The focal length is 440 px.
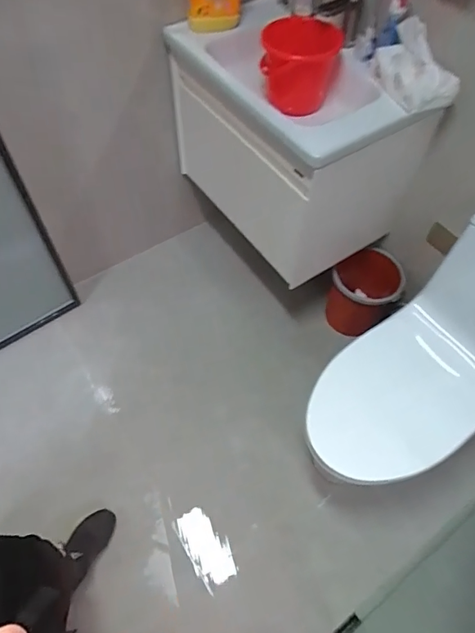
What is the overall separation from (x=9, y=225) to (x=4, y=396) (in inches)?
25.06

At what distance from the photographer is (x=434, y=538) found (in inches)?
53.68

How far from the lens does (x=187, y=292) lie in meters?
1.863

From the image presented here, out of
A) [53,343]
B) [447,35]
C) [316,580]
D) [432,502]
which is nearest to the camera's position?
[447,35]

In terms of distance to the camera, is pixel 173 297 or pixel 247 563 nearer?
pixel 247 563

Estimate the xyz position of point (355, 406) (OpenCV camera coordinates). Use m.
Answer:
(0.304, 0.230, 1.139)

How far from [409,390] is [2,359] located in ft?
4.685

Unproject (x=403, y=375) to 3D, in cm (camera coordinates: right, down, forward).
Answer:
(44.6, 16.0, 119.2)

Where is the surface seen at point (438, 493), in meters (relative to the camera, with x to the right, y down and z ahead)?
(0.658, 0.581, 1.451)

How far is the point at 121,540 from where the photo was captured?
1.328 meters

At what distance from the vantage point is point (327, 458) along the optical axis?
1.043 metres

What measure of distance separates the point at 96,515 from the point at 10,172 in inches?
45.08

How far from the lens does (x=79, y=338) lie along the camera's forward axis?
68.72 inches

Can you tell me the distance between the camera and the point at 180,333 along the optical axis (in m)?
1.808

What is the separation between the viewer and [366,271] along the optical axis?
1681 millimetres

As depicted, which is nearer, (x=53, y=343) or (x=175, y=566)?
(x=175, y=566)

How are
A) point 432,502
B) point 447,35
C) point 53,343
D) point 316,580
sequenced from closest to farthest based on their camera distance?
point 447,35, point 316,580, point 432,502, point 53,343

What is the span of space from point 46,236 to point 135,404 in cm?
73.8

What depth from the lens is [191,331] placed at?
181.4cm

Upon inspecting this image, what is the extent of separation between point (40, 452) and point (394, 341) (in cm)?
130.0

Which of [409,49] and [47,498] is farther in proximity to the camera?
[47,498]

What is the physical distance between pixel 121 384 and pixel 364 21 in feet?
4.684

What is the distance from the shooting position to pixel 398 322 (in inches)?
49.65
